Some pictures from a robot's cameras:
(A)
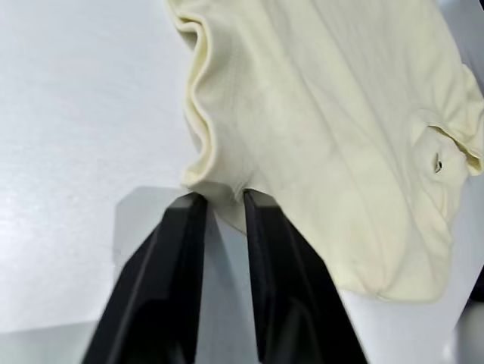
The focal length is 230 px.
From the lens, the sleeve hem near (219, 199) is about 94 mm away.
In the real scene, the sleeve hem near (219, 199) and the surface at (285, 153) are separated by 47 mm, point to point.
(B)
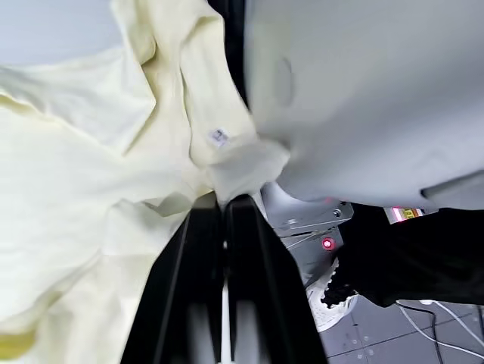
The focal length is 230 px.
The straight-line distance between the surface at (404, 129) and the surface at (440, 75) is 19 mm.
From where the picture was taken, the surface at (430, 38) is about 65 mm away.
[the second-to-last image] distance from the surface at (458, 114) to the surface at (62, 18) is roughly 366 mm
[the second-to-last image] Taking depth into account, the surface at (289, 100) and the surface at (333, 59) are 65 mm apart.
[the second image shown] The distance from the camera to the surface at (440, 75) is 67 mm.
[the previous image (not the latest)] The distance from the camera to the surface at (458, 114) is 263 mm.
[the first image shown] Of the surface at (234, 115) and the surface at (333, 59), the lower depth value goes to the surface at (234, 115).
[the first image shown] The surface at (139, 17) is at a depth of 96 mm.
